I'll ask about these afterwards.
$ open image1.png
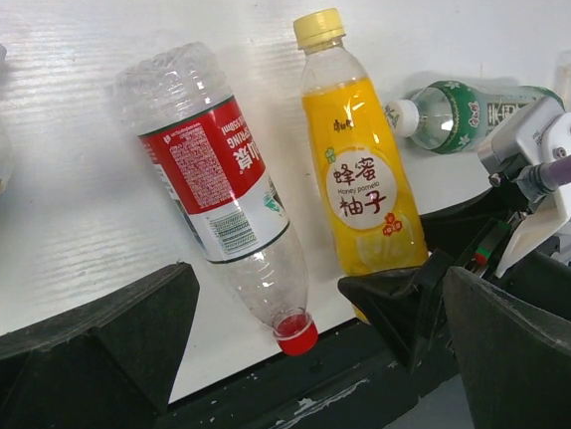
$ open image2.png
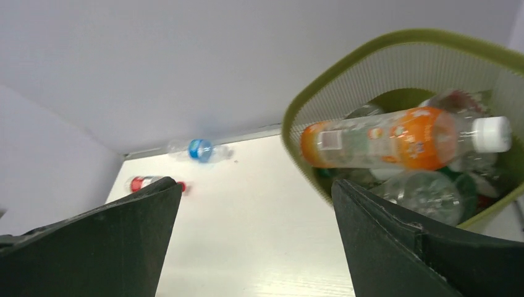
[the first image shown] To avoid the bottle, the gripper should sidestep right.
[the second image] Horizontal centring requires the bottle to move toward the left.
